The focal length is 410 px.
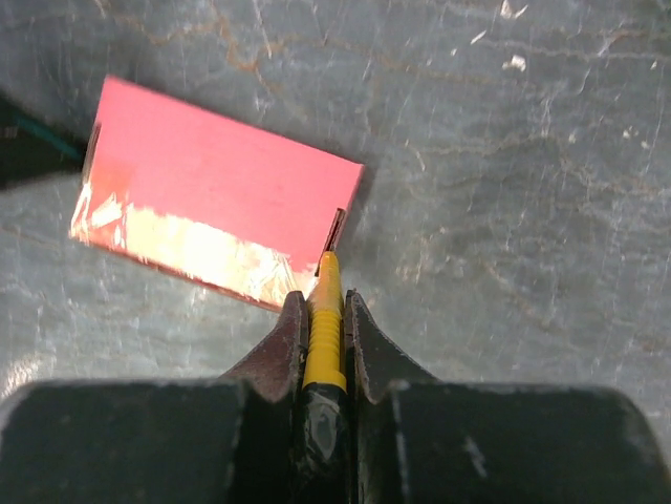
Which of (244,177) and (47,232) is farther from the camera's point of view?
(47,232)

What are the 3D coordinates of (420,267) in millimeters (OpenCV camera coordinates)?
(47, 8, 220)

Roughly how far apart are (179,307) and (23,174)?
0.323 feet

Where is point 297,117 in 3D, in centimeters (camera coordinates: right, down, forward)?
(-1.9, -7.0, 21.1)

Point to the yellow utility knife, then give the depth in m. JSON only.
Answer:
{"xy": [327, 315], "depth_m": 0.119}

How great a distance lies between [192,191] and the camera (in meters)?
0.194

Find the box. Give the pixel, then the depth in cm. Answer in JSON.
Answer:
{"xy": [210, 179], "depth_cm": 19.3}

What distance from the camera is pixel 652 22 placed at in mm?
191

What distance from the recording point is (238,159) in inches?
7.51

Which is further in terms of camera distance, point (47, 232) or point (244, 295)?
point (47, 232)

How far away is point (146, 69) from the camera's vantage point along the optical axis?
0.212m

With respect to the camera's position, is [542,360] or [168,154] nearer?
[168,154]

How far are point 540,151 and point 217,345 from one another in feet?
0.667

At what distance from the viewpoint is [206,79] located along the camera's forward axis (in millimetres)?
211

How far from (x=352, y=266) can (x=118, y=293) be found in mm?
136

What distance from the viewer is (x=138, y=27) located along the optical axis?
0.685 feet

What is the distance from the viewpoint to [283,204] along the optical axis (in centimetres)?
19.2

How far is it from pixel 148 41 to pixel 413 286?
18.9 cm

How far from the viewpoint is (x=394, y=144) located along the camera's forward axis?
0.687ft
